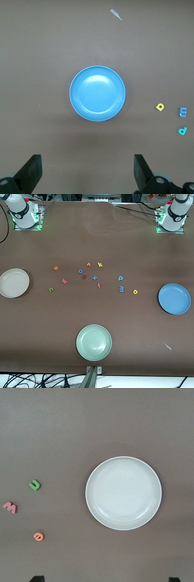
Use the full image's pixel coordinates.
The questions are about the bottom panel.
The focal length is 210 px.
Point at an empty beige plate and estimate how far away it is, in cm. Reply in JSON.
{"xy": [124, 492], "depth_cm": 56.3}
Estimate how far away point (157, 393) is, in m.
0.50
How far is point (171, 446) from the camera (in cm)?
53.5
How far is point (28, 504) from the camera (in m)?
0.58
